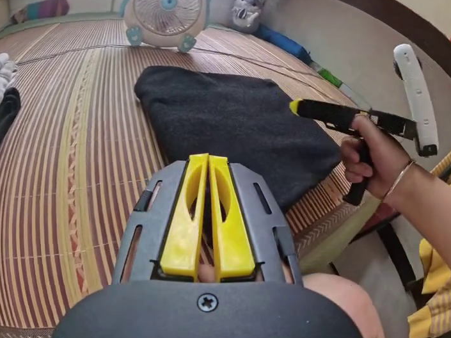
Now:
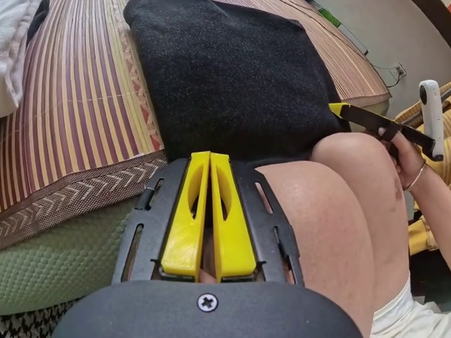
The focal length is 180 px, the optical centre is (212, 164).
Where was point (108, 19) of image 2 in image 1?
[63, 136]
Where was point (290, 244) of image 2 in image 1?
on the gripper
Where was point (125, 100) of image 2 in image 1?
[62, 262]
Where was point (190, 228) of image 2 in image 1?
moved
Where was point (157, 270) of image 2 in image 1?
on the gripper
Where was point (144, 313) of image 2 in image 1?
on the gripper
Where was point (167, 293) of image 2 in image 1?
on the gripper
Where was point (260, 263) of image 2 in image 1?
on the gripper
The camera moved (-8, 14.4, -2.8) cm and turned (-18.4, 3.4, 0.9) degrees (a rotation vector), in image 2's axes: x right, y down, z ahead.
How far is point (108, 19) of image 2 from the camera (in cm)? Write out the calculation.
Same point in image 1: (63, 136)
Lens distortion: too large to triangulate
Depth by eye ≈ 22.6 cm
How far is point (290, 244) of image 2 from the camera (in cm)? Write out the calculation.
Same point in image 1: it moves with the camera, so can't triangulate
Depth by eye ≈ 7.0 cm
